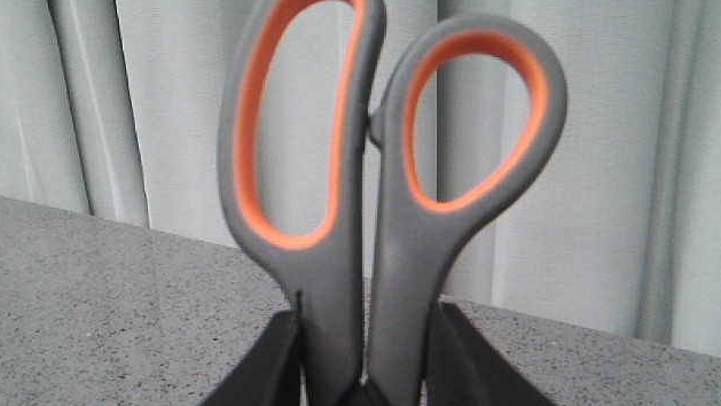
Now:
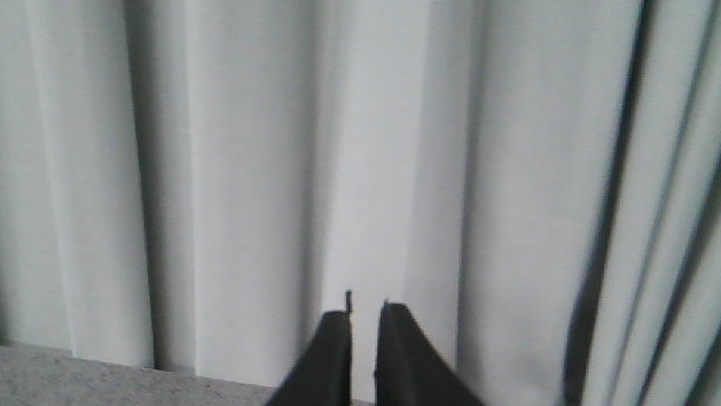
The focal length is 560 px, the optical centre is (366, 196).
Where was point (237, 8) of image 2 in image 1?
out of view
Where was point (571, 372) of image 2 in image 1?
out of view
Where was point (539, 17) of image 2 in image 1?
out of view
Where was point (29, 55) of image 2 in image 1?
out of view
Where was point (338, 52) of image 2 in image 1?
out of view
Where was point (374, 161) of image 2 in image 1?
out of view
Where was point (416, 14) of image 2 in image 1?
out of view
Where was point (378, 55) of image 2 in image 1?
out of view
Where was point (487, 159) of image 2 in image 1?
out of view
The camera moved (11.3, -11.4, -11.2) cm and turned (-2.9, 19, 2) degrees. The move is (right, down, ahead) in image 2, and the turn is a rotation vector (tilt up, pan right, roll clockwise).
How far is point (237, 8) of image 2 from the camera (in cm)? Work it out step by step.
Same point in image 1: out of view, so can't triangulate
Depth ≈ 39.6 cm
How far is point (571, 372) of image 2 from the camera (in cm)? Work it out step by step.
Same point in image 1: out of view, so can't triangulate
Depth ≈ 52.4 cm
